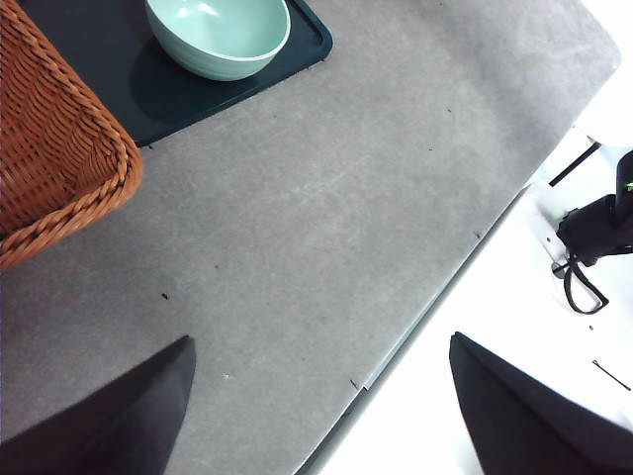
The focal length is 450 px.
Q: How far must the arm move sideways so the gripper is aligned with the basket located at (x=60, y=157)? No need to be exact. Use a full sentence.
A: The horizontal offset in the image from the tool tip to the basket is 18 centimetres left.
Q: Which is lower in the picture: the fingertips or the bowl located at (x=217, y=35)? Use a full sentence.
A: In the picture, the fingertips appear lower than the bowl located at (x=217, y=35).
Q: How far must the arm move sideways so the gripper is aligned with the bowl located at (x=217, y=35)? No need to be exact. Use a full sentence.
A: The horizontal offset in the image from the tool tip to the bowl is 10 centimetres left.
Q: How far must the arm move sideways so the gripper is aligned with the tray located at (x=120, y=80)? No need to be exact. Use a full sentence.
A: The horizontal offset in the image from the tool tip to the tray is 17 centimetres left.
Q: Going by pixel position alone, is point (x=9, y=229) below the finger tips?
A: No.
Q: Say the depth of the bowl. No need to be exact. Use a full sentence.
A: Looking through the camera, the bowl is about 43 centimetres away.
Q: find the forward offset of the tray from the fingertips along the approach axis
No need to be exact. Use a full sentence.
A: Counting only the direction the gripper points, the tray is ahead of the jaw tips by 28 centimetres.
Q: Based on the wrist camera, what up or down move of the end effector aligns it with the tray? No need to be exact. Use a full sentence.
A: Seen from the wrist camera, the tray sits off the gripper axis vertically, at 6 centimetres up.
